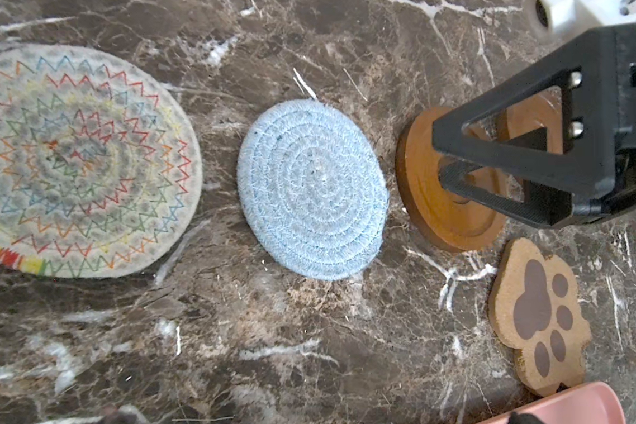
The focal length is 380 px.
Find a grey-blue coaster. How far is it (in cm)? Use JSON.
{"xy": [313, 190], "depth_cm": 23.1}
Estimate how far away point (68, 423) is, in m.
0.16
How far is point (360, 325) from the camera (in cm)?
23.6
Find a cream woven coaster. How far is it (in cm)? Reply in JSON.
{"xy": [63, 160], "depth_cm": 17.0}
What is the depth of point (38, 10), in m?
0.18
